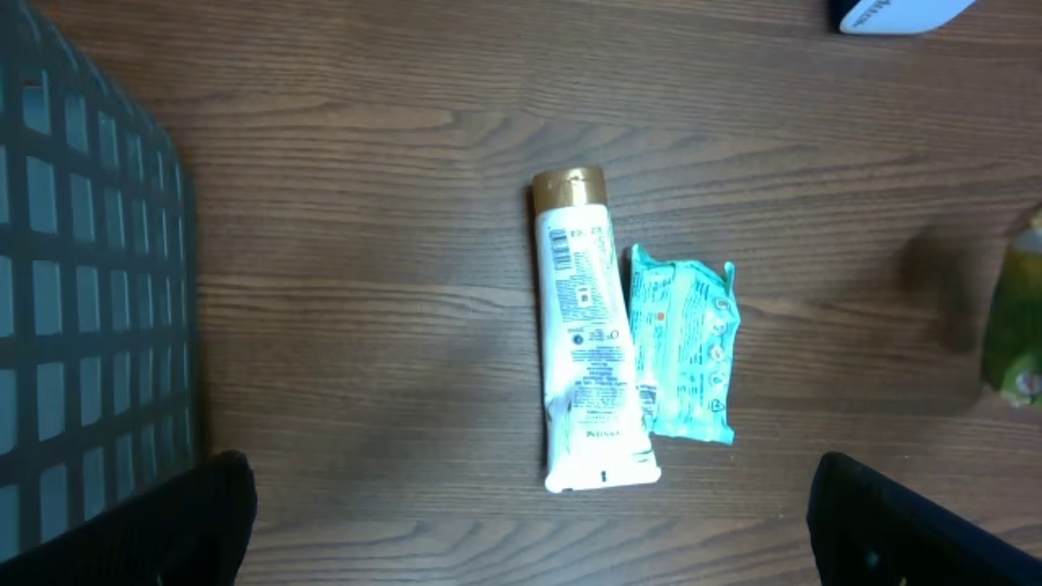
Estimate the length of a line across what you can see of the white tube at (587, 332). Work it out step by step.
Actual span ≈ 20.6 cm
Edges: (570, 170), (604, 486)
Span in the image = √((604 - 570)² + (486 - 170)²) = 318 px
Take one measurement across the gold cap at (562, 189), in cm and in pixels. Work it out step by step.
Actual span ≈ 4.5 cm
Edges: (535, 193), (604, 183)
Span in the image = √((604 - 535)² + (193 - 183)²) = 70 px
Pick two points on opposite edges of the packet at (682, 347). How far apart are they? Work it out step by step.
Actual span ≈ 11.9 cm
Edges: (678, 436), (687, 260)
Span in the image = √((687 - 678)² + (436 - 260)²) = 176 px
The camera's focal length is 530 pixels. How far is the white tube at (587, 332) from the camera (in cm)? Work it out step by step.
Distance = focal length × actual span / span in the image = 530 × 20.6 / 318 = 34.3 cm
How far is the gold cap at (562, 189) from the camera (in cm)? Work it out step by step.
Distance = focal length × actual span / span in the image = 530 × 4.5 / 70 = 34.1 cm
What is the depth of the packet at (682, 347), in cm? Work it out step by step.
Distance = focal length × actual span / span in the image = 530 × 11.9 / 176 = 35.8 cm
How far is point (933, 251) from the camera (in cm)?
41.1
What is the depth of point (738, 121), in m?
0.394
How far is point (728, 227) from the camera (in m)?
0.390
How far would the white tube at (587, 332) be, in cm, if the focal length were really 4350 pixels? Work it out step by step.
Distance = focal length × actual span / span in the image = 4350 × 20.6 / 318 = 281.8 cm
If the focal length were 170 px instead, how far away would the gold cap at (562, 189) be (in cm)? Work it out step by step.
Distance = focal length × actual span / span in the image = 170 × 4.5 / 70 = 10.9 cm
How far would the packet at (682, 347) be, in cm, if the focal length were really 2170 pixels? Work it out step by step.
Distance = focal length × actual span / span in the image = 2170 × 11.9 / 176 = 146.7 cm
